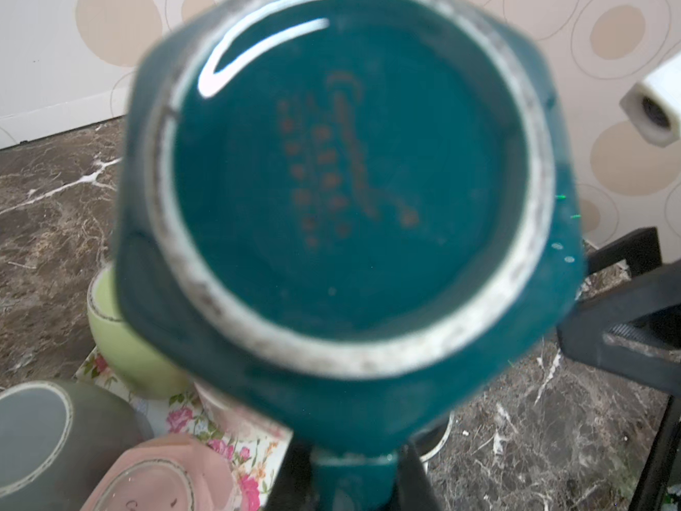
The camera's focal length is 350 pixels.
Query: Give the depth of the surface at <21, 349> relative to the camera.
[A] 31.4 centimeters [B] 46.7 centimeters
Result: A
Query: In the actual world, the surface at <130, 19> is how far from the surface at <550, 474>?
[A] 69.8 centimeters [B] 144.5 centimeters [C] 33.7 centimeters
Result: A
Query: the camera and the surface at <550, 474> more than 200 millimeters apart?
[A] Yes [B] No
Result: A
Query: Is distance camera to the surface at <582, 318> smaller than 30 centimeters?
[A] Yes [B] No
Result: A
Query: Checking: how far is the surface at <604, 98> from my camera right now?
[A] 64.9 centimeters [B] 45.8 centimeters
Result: B
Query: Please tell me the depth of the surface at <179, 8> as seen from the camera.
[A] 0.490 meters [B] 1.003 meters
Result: A
